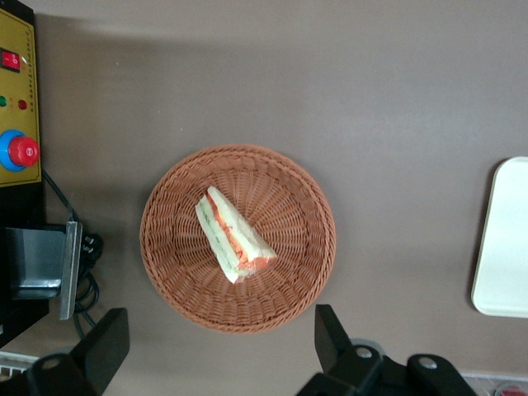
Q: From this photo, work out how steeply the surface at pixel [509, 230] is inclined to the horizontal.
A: 0°
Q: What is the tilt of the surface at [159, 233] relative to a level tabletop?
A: 59°
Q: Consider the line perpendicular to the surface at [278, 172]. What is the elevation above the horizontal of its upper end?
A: 27°
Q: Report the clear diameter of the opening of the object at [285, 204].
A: 27.4 centimeters
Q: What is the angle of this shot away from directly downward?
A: 8°
